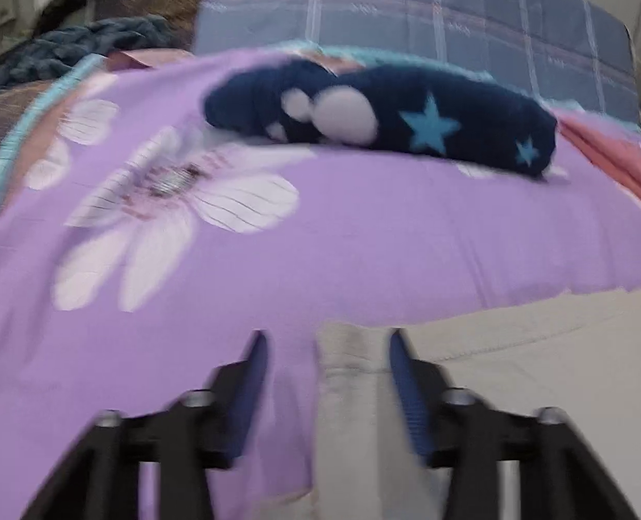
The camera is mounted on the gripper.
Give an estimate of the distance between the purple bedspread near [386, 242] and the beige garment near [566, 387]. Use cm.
About 12.8 cm.
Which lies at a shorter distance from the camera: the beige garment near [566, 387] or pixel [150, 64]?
The closer one is the beige garment near [566, 387].
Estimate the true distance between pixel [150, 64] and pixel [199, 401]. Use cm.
Approximately 51.3 cm.
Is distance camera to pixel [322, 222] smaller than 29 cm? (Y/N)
Y
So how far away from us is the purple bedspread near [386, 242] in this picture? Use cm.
Estimated at 17.4 cm.
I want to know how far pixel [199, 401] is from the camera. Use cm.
The camera is 7.6 cm from pixel [199, 401].
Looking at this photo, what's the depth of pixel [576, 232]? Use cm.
Estimated at 18.1 cm.
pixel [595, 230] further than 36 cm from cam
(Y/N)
N
